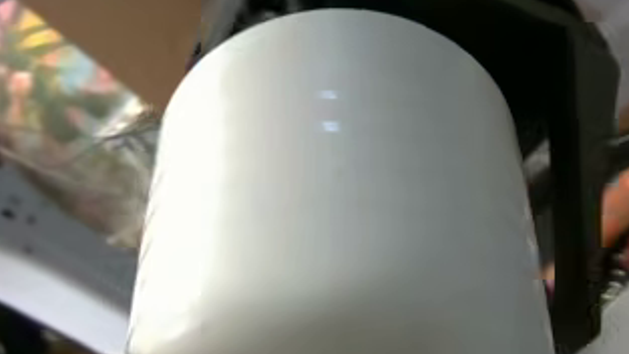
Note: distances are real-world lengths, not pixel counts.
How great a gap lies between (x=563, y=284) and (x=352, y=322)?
9.1 cm

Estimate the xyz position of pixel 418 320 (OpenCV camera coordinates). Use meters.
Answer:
(0.012, 0.017, 0.078)

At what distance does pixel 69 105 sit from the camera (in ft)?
7.752

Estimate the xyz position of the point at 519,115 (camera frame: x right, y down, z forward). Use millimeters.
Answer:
(57, -17, 180)

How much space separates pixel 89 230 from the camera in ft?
1.362

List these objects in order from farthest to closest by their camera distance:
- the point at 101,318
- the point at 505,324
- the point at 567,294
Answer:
the point at 101,318 > the point at 567,294 > the point at 505,324

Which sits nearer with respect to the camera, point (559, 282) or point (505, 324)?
point (505, 324)

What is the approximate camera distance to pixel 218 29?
17.0cm

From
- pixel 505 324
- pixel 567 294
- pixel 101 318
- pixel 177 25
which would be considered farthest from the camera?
pixel 177 25

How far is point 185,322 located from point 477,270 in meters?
0.038

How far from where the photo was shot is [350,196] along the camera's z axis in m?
0.086

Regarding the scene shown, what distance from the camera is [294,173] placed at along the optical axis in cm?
8.9

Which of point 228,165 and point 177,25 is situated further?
point 177,25

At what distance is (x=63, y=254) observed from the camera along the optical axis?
0.386 m

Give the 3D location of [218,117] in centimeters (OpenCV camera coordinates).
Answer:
(-1.5, -0.9, 10.0)

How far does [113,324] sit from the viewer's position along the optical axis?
1.338 ft

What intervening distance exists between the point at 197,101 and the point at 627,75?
55.0cm

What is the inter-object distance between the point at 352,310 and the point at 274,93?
0.118 ft

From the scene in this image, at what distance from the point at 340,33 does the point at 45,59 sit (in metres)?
2.360

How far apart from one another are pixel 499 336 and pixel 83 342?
38.7cm

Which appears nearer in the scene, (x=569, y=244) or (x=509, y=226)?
(x=509, y=226)

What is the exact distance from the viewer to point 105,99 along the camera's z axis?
235.6 cm

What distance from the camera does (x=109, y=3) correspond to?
834mm
